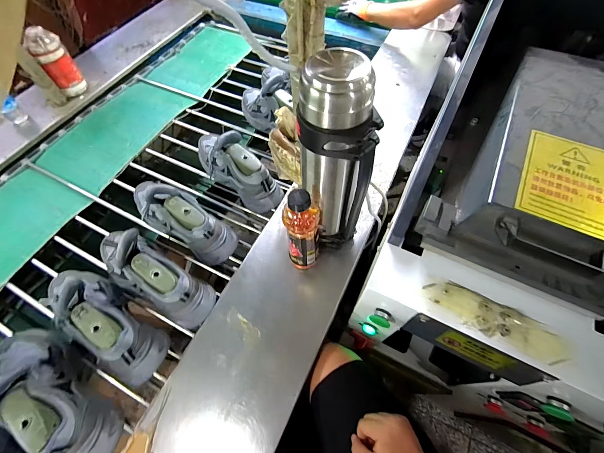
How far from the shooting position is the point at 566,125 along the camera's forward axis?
1.499 feet

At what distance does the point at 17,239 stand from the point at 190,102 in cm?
65.3

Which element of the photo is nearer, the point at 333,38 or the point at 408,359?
the point at 408,359

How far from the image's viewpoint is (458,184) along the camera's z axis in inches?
20.70

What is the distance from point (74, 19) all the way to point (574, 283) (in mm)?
1633

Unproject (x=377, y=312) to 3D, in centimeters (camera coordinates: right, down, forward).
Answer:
(14.2, 16.2, 53.5)

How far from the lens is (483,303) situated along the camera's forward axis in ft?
1.506

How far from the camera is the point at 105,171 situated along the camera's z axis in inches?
33.68

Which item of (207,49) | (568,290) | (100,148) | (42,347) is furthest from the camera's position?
(207,49)

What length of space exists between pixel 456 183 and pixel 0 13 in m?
0.586

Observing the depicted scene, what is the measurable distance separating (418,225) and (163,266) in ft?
1.570

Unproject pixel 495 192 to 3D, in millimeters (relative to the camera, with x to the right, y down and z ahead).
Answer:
(274, -49, 402)

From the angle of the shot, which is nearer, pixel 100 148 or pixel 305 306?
pixel 305 306

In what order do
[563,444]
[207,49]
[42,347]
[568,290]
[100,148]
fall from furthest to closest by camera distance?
[207,49] → [100,148] → [563,444] → [42,347] → [568,290]

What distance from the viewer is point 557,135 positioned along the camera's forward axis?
45.0 centimetres

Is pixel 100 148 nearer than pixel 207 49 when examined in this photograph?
Yes

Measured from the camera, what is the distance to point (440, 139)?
1.656 feet

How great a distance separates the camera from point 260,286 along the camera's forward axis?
24.86 inches

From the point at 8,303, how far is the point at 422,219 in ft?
4.366

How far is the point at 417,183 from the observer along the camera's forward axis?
0.506m

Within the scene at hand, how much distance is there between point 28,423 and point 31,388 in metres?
0.051

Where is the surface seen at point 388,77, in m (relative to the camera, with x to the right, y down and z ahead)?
(0.309, -0.533, 1.017)

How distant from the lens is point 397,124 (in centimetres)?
88.0
